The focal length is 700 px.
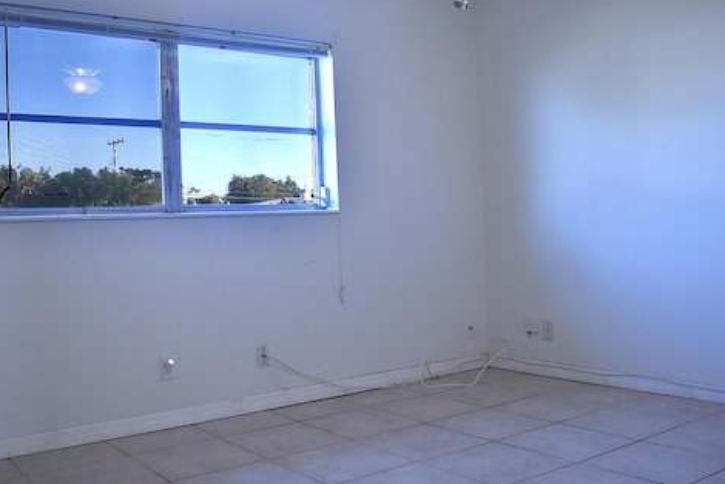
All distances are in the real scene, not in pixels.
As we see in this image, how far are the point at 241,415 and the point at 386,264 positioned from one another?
4.13 ft

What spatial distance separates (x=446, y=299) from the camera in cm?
456

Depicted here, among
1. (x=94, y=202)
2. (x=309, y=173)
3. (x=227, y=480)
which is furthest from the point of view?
(x=309, y=173)

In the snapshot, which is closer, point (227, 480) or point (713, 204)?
point (227, 480)

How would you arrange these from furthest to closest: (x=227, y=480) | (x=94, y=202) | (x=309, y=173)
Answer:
1. (x=309, y=173)
2. (x=94, y=202)
3. (x=227, y=480)

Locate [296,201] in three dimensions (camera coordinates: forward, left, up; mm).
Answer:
(3985, 376, 234)

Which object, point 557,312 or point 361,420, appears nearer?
point 361,420

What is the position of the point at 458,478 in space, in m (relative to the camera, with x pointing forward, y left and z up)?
(2.66, -0.36, -0.88)

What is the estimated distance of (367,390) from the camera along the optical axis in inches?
163

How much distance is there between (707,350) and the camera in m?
3.67

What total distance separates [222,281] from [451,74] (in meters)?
2.12

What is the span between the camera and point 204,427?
3.44 metres

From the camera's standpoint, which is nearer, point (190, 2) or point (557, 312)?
point (190, 2)

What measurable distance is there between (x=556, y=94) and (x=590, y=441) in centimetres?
215

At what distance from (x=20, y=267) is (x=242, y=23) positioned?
1.68 metres

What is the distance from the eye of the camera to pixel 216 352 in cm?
358

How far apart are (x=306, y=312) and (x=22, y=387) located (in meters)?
1.49

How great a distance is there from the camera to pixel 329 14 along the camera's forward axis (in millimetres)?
4033

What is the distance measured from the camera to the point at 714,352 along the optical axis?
11.9ft

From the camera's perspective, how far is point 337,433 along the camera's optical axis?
3296mm

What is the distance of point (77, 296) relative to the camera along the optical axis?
10.5 ft

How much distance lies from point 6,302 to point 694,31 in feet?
11.8

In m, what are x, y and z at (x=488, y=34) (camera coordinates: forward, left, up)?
(4.68, -0.84, 1.39)
